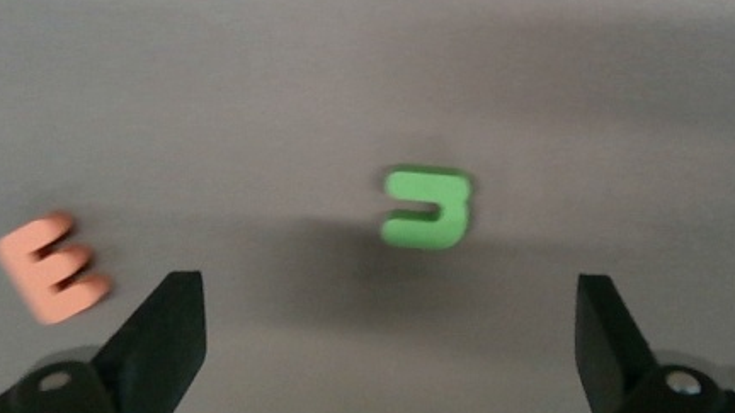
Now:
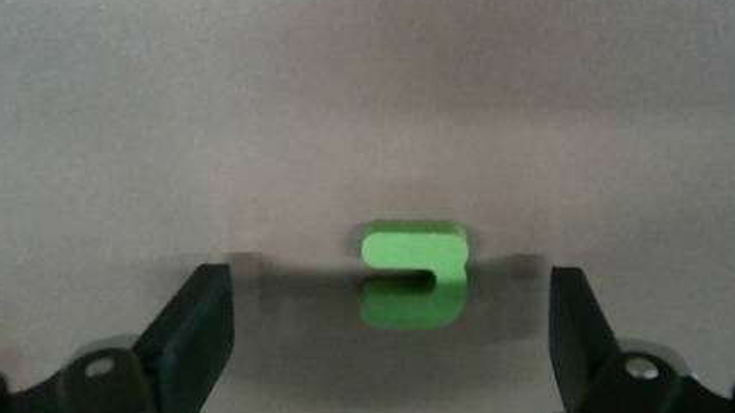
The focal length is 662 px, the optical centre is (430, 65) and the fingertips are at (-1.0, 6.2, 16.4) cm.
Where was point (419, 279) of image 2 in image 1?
[429, 210]
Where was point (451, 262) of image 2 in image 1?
[456, 198]
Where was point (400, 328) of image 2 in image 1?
[411, 247]
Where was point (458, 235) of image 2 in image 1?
[462, 178]
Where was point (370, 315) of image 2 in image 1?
[387, 235]
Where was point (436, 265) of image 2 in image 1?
[444, 201]
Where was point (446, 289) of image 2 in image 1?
[451, 218]
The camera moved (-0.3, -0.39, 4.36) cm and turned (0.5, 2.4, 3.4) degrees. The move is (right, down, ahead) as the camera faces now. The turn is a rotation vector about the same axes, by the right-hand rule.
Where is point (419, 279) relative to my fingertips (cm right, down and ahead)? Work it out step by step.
Same point in image 1: (429, 210)
Lens distortion: small
Corrected for the turn = (429, 210) rotated by (-0.5, -2.4, -3.4) degrees = (410, 217)
Parallax in y = 217 - 279 = -62 px
Pixels from centre = 217 - 65 = 152 px
Depth = (focal length * move down - pixels from centre * move ahead) / parallax = (662 * (-0.39) - 152 * 4.36) / (-62) = (-258.18 - 662.72) / (-62) = -920.9 / (-62) = 14.9 cm
Right of the camera = (x - centre x) * depth / focal length = (419 - 430) * 14.9 / 662 = -0.2 cm
Down from the camera = (y - centre y) * depth / focal length = (279 - 65) * 14.9 / 662 = 4.8 cm
From the fingertips = (right, down, depth) - fingertips = (-0.2, 4.8, 14.9) - (-1.0, 6.2, 16.4) = (0.8, -1.4, -1.5) cm
Between the fingers? maybe
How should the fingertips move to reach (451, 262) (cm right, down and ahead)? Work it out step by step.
Same point in image 1: (456, 198)
Lens distortion: small
Corrected for the turn = (456, 198) rotated by (-0.5, -2.4, -3.4) degrees = (436, 203)
Parallax in y = 203 - 262 = -59 px
Pixels from centre = 203 - 65 = 138 px
Depth = (focal length * move down - pixels from centre * move ahead) / parallax = (662 * (-0.39) - 138 * 4.36) / (-59) = (-258.18 - 601.68) / (-59) = -859.86 / (-59) = 14.6 cm
Right of the camera = (x - centre x) * depth / focal length = (451 - 430) * 14.6 / 662 = 0.5 cm
Down from the camera = (y - centre y) * depth / focal length = (262 - 65) * 14.6 / 662 = 4.3 cm
From the fingertips = (right, down, depth) - fingertips = (0.5, 4.3, 14.6) - (-1.0, 6.2, 16.4) = (1.5, -1.9, -1.8) cm
Between the fingers? no
